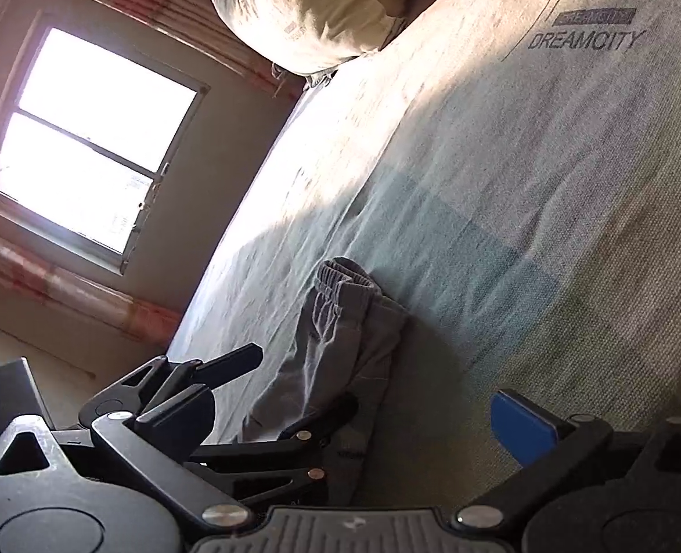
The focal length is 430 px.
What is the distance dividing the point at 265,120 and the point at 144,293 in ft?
4.686

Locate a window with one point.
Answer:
[90, 147]

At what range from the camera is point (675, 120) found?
118 mm

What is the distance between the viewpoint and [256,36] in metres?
0.896

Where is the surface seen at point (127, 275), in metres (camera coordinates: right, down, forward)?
(-1.474, -0.017, 2.741)

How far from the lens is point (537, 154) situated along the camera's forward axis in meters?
0.188

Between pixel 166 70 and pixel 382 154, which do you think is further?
pixel 166 70

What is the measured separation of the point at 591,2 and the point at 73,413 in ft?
9.765

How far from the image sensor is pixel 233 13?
872mm

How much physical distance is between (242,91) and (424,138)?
7.850 feet

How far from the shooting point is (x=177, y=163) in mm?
2525

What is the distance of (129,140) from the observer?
8.236 ft

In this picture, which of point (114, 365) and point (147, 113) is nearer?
point (147, 113)

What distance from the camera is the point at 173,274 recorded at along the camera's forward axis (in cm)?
278.4

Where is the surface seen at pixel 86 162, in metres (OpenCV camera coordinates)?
(-1.730, -0.785, 2.516)

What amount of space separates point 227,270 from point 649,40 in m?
0.970

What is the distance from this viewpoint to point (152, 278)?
2.774m

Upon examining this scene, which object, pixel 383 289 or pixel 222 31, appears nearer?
pixel 383 289
